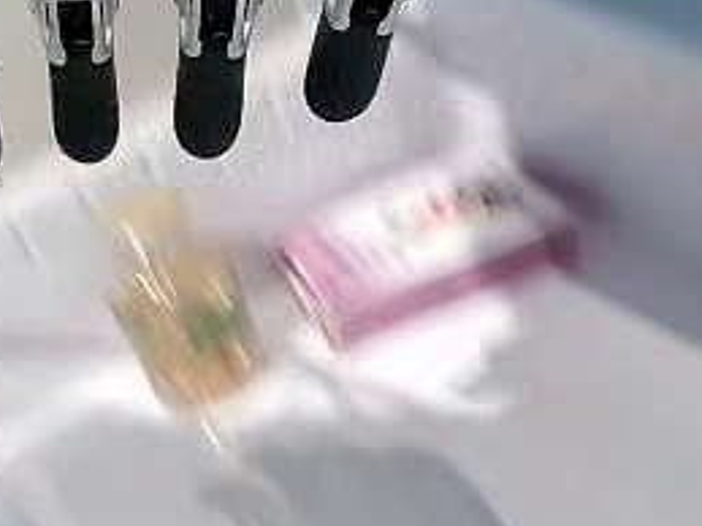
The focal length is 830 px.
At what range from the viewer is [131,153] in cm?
34.6

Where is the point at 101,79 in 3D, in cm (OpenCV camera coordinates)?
(-4.2, -3.1, 14.0)

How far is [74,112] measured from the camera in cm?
14.3

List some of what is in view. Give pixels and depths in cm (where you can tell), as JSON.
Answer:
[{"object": "vial", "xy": [177, 318], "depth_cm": 33.5}, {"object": "pink box", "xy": [421, 250]}]

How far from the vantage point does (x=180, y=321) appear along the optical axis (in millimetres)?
335

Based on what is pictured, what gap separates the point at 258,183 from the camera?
376mm

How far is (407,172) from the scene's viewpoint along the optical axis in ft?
1.272

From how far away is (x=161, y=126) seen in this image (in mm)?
352

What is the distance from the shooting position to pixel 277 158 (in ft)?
1.242

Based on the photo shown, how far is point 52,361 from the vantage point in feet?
1.111
